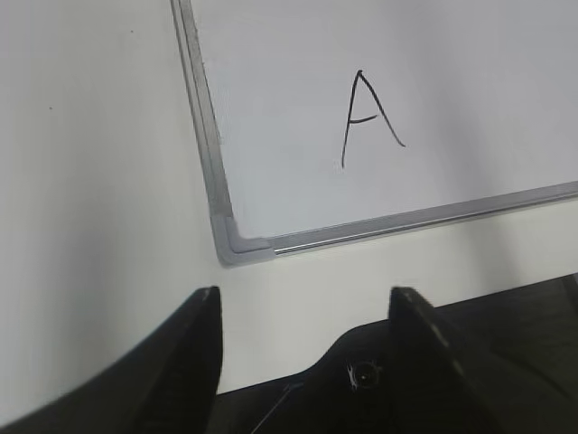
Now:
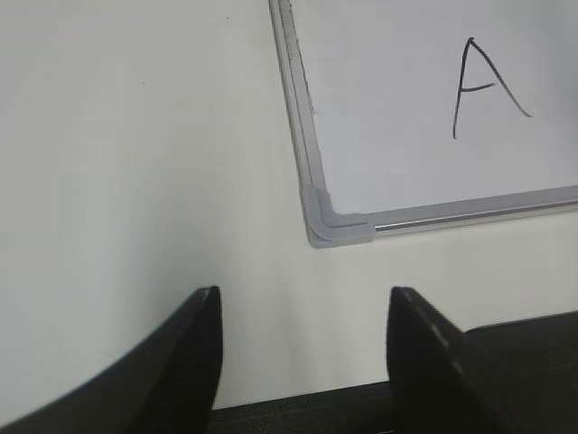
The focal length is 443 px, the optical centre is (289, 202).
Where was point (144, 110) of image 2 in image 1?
[54, 140]
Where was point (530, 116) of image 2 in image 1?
[404, 145]
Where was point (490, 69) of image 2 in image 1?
[374, 101]
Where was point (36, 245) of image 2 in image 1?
out of view
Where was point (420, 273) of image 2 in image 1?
[312, 287]
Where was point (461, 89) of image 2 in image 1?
[350, 120]
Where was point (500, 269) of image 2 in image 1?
[374, 280]
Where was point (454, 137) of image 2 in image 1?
[342, 167]
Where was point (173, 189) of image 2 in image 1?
[89, 221]
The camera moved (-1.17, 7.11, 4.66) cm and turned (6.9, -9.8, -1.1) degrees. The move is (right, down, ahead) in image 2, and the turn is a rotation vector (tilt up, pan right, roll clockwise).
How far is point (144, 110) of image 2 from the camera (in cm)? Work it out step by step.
In image 1: (54, 140)
Lens distortion: small
Corrected for the turn = (54, 140) rotated by (-6.9, 9.8, 1.1) degrees = (146, 193)
Parallax in y = 193 − 110 = 83 px
Pixels from centre = 193 − 202 = -9 px
Depth = (focal length × move down − pixels from centre × move ahead) ÷ parallax = (443 × 7.11 − (-9) × 4.66) ÷ 83 = (3149.73 − (-41.94)) ÷ 83 = 3191.67 ÷ 83 = 38.5 cm
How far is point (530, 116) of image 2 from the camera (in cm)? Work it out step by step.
In image 1: (404, 145)
Lens distortion: small
Corrected for the turn = (404, 145) rotated by (-6.9, 9.8, 1.1) degrees = (489, 200)
Parallax in y = 200 − 116 = 84 px
Pixels from centre = 200 − 202 = -2 px
Depth = (focal length × move down − pixels from centre × move ahead) ÷ parallax = (443 × 7.11 − (-2) × 4.66) ÷ 84 = (3149.73 − (-9.32)) ÷ 84 = 3159.05 ÷ 84 = 37.6 cm
